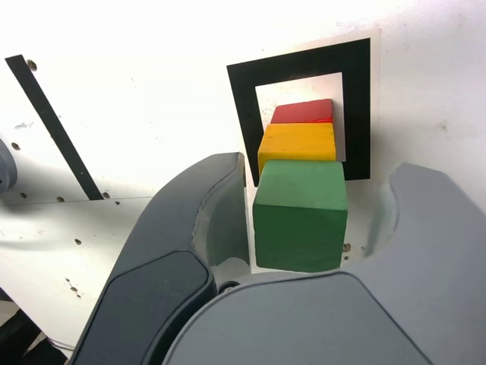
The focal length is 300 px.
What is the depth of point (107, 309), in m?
0.064
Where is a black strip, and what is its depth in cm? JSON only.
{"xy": [16, 62], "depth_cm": 25.1}
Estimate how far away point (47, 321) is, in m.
0.526
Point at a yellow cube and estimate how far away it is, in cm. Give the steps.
Location: (292, 141)
Opposite edges: (258, 150), (334, 141)
Size in pixels = sqrt((334 - 258)^2 + (150 - 141)^2) = 77 px
Physical size ≈ 4.0 cm
Distance = focal length * physical size / size in pixels = 300 * 4.0 / 77 = 15.6 cm
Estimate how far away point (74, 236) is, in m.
0.370
